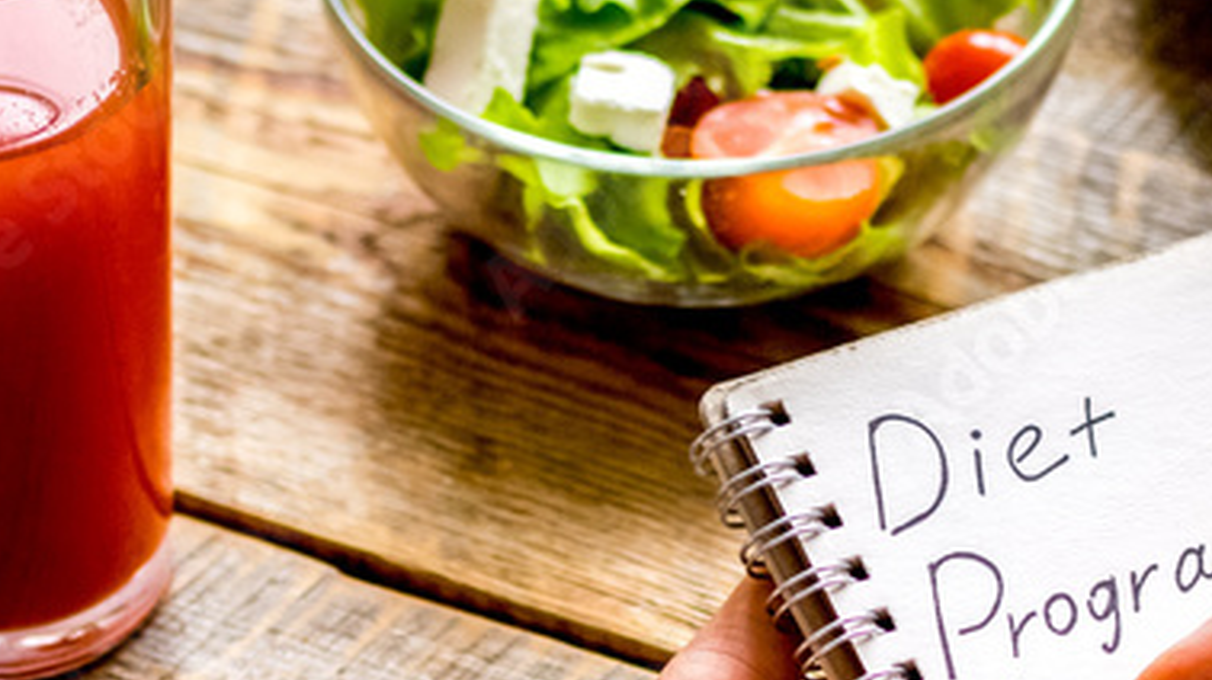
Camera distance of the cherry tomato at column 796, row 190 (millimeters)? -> 526 millimeters
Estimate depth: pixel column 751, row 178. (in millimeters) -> 522 millimeters
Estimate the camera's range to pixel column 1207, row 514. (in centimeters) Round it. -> 50 centimeters
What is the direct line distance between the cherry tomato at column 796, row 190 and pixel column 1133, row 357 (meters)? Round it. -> 0.06 meters
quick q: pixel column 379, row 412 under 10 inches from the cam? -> no
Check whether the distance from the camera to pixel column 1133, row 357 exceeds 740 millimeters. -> no
